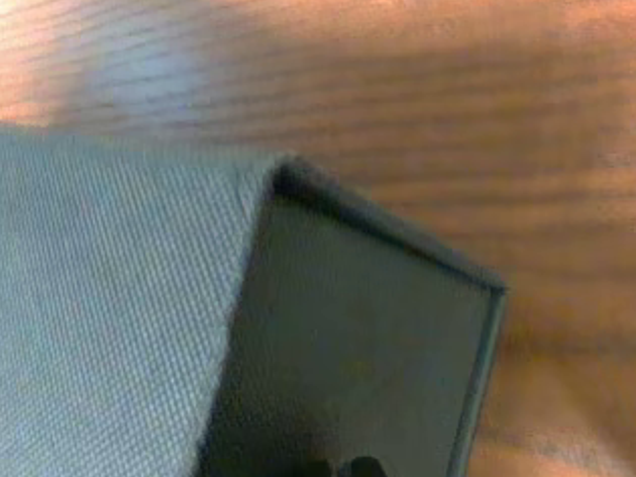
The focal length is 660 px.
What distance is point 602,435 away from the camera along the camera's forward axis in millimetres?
123

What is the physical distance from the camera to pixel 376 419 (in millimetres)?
106

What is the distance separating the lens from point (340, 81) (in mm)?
179

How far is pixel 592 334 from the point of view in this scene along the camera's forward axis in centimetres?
12.8

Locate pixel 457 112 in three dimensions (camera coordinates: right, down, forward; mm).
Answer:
(33, -30, 156)

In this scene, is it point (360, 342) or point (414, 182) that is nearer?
point (360, 342)

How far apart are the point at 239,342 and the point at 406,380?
0.144 feet

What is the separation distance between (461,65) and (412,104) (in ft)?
0.048

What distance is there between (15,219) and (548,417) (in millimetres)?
105

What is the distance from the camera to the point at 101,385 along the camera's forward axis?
86mm

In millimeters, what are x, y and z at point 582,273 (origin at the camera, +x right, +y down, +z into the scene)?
(54, 7, 132)

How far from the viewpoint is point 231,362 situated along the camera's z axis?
0.258 feet

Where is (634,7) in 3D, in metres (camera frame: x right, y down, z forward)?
(0.067, -0.049, 0.138)

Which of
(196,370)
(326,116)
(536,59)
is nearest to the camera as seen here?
(196,370)

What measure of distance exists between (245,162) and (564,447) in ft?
0.289

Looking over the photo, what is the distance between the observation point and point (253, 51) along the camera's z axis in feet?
0.657

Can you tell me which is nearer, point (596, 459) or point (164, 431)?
point (164, 431)

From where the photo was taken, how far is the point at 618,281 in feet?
0.418

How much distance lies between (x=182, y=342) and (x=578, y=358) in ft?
0.278

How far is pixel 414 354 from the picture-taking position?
115 millimetres

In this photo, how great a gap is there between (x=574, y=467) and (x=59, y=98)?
0.223m

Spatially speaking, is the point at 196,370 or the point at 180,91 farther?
the point at 180,91

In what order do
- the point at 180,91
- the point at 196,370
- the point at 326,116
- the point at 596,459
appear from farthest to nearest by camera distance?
the point at 180,91 → the point at 326,116 → the point at 596,459 → the point at 196,370
